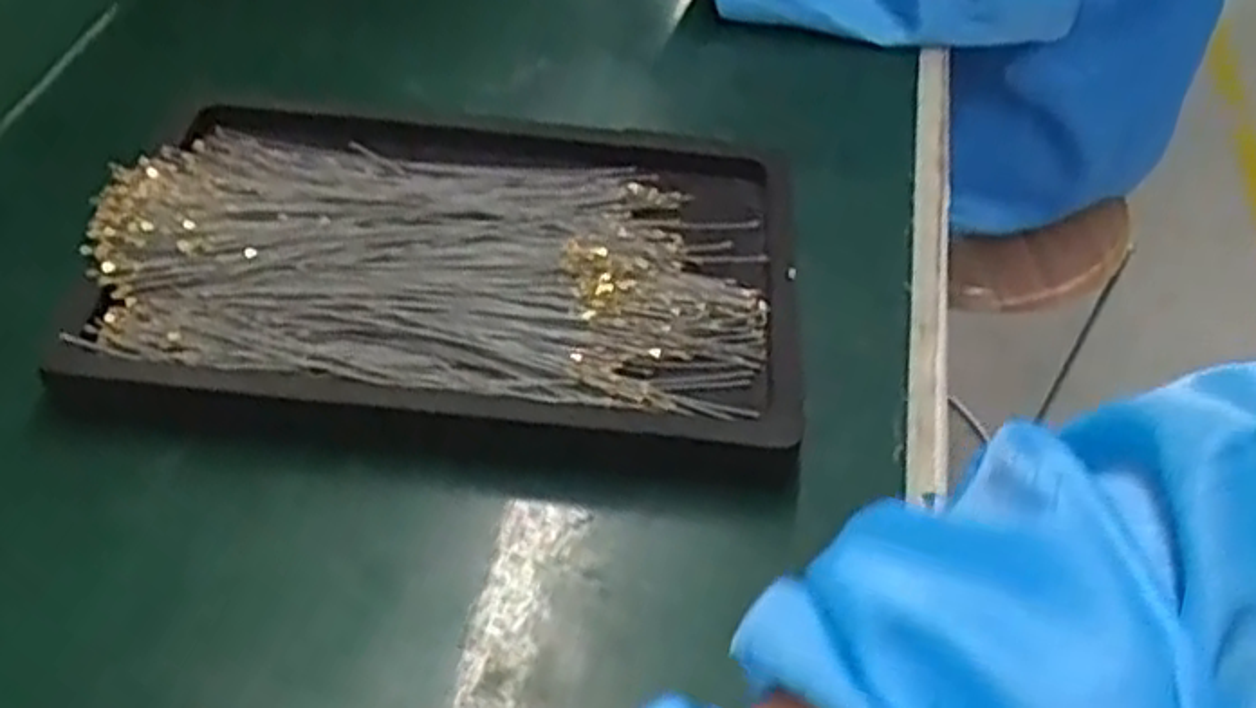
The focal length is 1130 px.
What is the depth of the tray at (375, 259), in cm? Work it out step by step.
Edge pixels: (86, 239), (798, 297)
Physical size: about 26.6 cm
Size in the image = sqrt((798 - 86)^2 + (297 - 239)^2) = 714 px
Depth = focal length * physical size / size in the image = 1130 * 26.6 / 714 = 42.1 cm
